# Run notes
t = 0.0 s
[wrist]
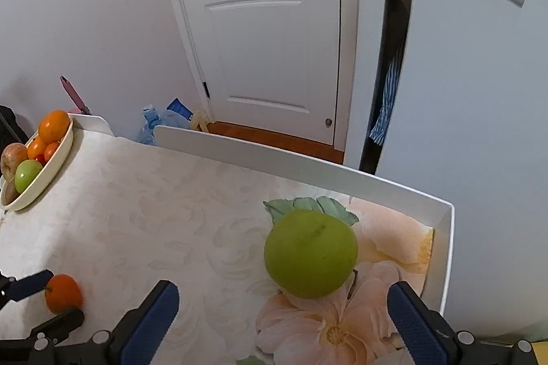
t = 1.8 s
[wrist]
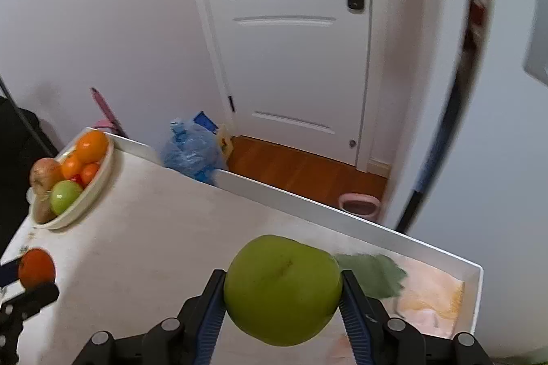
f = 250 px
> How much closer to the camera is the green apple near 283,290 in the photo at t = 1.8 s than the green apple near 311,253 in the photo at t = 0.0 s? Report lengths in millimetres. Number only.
29
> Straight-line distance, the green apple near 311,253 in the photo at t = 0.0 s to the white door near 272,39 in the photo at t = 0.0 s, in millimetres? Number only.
1064
